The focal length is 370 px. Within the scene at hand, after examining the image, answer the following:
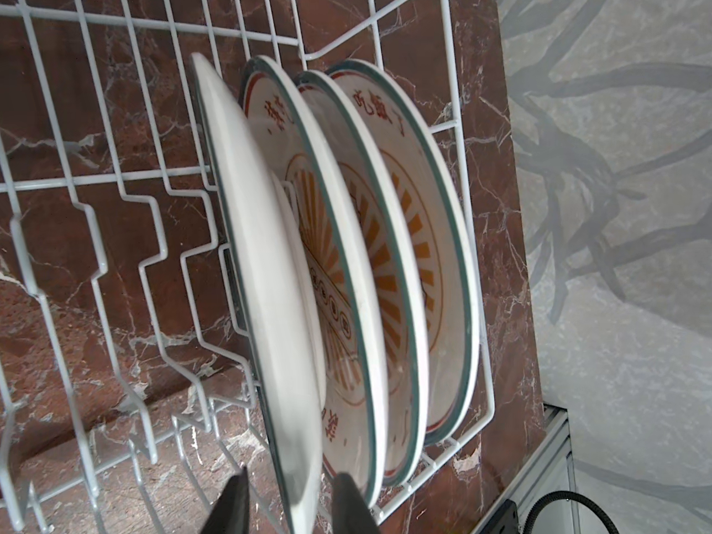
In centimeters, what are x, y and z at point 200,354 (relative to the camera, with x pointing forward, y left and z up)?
(24.8, 11.1, -5.8)

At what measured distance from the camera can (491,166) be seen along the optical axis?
21.30 inches

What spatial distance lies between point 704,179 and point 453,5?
362 millimetres

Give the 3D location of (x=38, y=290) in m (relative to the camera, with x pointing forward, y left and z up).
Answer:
(0.181, 0.178, -0.012)

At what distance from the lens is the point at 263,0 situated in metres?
0.29

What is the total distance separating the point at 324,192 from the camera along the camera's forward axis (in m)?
0.10

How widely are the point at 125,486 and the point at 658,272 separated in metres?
0.67

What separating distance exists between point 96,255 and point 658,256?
26.44 inches

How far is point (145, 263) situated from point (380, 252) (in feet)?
0.58

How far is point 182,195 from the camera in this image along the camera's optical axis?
0.783ft

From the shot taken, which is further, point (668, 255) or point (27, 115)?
point (668, 255)

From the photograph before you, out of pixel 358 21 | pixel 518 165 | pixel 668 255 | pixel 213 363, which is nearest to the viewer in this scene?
pixel 213 363

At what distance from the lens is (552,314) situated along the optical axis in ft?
2.25

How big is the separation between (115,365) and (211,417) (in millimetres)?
78

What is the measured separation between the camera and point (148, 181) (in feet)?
0.74

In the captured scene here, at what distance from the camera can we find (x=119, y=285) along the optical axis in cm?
21.1

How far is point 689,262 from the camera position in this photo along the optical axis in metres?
0.56

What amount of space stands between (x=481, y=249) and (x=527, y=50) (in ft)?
1.00

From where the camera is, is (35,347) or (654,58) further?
(654,58)

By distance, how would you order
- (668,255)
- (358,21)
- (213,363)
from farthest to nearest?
(668,255), (358,21), (213,363)

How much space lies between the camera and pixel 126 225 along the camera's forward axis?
21.5 centimetres

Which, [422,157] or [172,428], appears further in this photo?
[172,428]

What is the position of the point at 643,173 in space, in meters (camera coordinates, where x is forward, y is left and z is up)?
(0.571, -0.369, 0.114)
